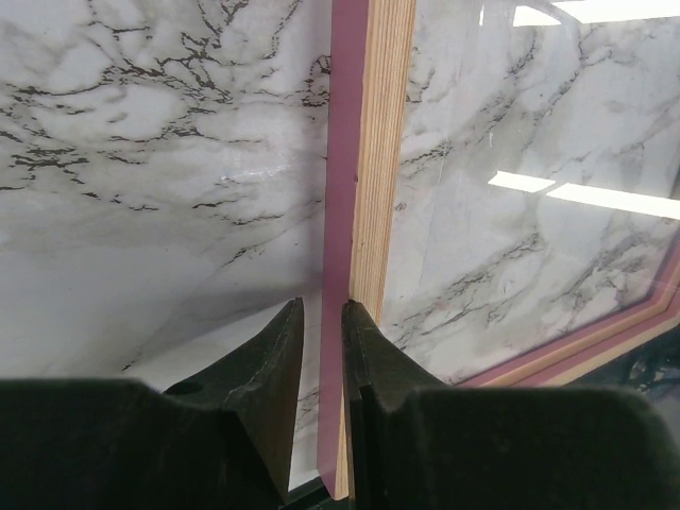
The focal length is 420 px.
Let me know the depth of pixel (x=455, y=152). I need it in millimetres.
170 millimetres

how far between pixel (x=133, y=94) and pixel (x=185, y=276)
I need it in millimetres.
56 millimetres

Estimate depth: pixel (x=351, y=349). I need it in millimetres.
99 millimetres

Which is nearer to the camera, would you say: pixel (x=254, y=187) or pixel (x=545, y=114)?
pixel (x=254, y=187)

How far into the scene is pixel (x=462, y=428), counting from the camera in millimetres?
32 millimetres

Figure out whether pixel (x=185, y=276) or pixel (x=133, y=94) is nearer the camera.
pixel (x=133, y=94)

